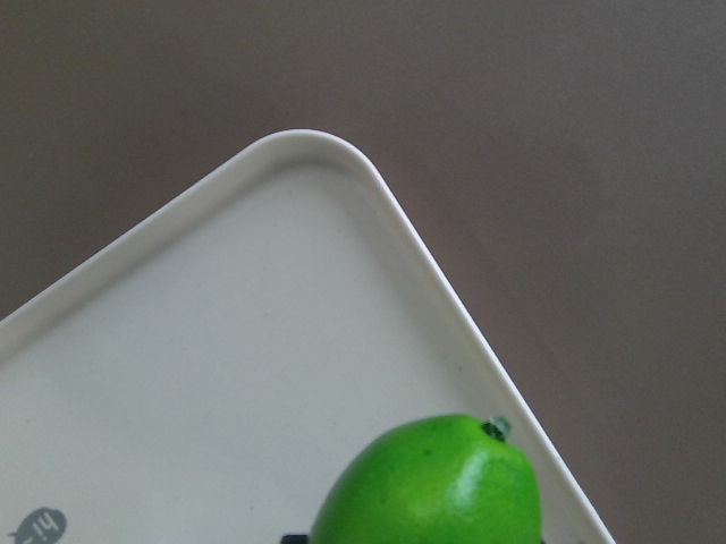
[INFO] depth at point (558, 291): 18.8 cm
[INFO] 3D distance between point (196, 345) and point (335, 42): 12.9 cm
[INFO] point (558, 291) distance from point (123, 328): 16.9 cm
[INFO] camera depth of point (108, 331): 21.2 cm
[INFO] measured depth of point (187, 262): 20.6 cm
